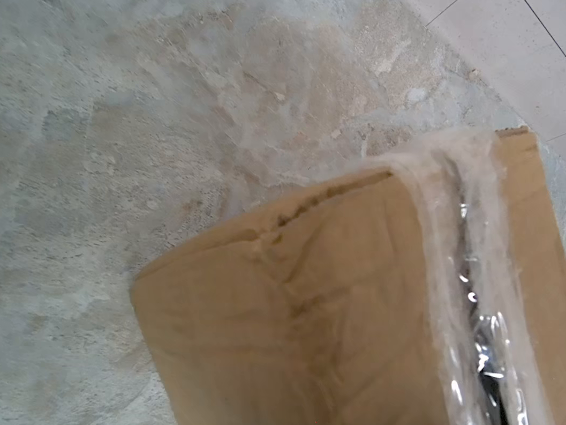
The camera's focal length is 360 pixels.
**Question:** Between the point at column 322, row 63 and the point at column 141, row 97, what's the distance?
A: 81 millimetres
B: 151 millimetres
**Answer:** B: 151 millimetres

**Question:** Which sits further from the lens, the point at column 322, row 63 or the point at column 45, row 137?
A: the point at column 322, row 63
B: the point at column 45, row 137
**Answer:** A: the point at column 322, row 63

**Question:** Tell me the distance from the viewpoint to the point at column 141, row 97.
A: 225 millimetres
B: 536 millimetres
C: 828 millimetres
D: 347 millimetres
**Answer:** A: 225 millimetres

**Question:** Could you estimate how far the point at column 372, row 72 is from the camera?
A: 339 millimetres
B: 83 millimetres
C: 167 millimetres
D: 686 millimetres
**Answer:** A: 339 millimetres

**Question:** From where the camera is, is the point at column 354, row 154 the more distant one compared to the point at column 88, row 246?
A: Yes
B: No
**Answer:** A: Yes

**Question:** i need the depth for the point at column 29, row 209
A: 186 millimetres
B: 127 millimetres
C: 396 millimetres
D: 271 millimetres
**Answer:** A: 186 millimetres

